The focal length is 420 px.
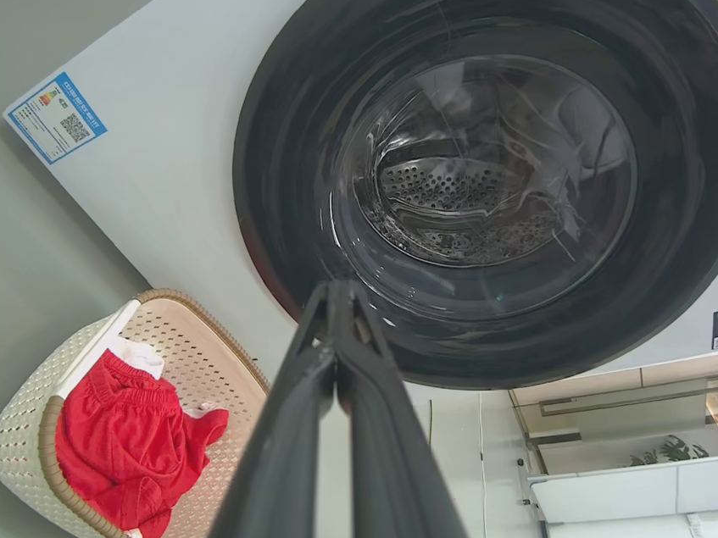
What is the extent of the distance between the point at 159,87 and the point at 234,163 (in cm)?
10.8

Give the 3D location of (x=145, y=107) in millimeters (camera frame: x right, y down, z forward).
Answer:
(-228, -174, 428)

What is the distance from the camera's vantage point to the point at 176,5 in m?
0.372

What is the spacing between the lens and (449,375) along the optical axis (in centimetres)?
56.1

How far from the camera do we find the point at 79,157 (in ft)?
1.543

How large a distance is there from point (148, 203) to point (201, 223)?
7.0cm

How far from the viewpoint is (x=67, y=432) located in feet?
1.309

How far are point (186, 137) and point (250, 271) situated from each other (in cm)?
17.8

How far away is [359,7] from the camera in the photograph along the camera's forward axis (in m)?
0.337

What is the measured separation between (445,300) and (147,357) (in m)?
0.393

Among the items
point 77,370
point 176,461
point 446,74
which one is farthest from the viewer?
point 176,461

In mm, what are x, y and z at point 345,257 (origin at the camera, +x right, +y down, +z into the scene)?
(-17, -14, 498)

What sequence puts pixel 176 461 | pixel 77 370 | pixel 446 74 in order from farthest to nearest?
pixel 176 461 → pixel 446 74 → pixel 77 370

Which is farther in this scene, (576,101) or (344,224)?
(344,224)

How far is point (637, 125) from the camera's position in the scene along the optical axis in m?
0.369

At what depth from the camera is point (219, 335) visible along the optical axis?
1.633 ft

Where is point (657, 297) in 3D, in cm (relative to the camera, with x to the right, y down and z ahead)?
(31.3, 3.1, 44.5)

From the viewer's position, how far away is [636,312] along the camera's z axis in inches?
18.17

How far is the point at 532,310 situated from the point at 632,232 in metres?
0.139

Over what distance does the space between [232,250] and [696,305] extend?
0.545m

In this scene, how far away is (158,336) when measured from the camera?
50.1 centimetres
